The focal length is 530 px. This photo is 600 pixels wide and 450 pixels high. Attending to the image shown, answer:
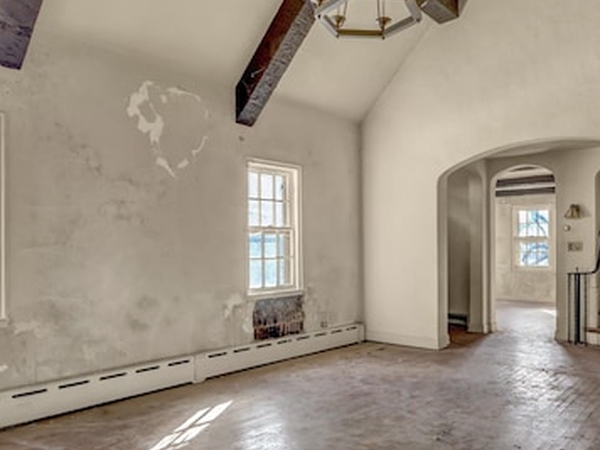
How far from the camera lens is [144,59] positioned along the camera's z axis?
513cm

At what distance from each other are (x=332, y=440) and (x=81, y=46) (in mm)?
3844

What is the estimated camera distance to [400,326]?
23.3 feet

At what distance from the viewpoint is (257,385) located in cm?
526

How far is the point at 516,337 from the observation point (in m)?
7.56

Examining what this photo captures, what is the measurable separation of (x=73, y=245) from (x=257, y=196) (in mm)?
2337

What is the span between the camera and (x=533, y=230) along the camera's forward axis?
1268 cm

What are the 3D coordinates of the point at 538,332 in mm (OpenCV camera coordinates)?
(3655, 1654, 7940)

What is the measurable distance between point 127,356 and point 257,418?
1441 mm

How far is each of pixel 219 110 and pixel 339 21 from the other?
9.08ft

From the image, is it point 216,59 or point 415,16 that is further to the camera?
point 216,59

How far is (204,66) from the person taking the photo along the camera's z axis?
5.55 meters

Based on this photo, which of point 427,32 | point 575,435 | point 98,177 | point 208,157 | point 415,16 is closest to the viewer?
point 415,16

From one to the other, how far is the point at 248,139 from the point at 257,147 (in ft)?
0.50

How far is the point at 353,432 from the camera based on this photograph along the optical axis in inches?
153

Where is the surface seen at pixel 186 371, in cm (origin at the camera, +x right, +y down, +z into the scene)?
(-112, 146, 530)

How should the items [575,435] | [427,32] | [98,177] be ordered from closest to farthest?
[575,435] → [98,177] → [427,32]

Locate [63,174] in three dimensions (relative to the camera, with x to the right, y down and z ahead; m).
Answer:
(-1.97, -0.42, 4.54)

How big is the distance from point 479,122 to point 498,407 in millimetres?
3434

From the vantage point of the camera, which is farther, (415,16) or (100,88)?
(100,88)

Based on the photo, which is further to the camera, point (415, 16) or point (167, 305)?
point (167, 305)

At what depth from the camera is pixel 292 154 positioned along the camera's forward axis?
6.62m

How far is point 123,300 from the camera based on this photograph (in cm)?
488
